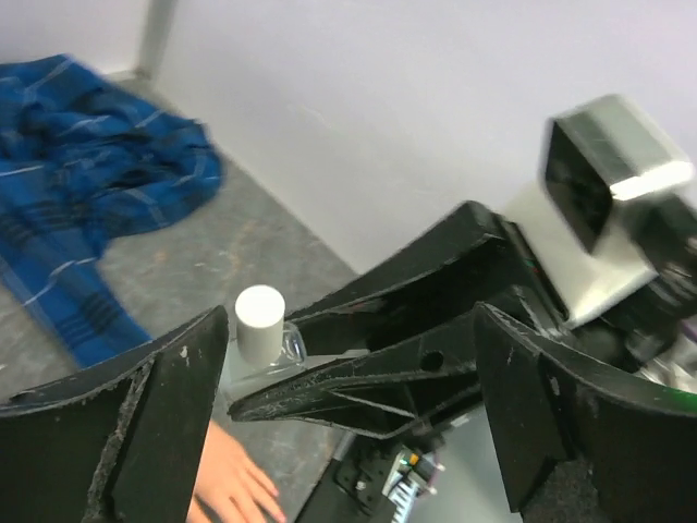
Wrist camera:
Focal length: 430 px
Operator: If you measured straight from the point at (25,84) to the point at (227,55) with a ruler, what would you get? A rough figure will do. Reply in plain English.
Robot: Roughly 13 inches.
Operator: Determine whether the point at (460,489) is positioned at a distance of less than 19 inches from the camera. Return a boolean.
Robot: False
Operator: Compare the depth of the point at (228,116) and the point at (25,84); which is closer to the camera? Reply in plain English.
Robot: the point at (25,84)
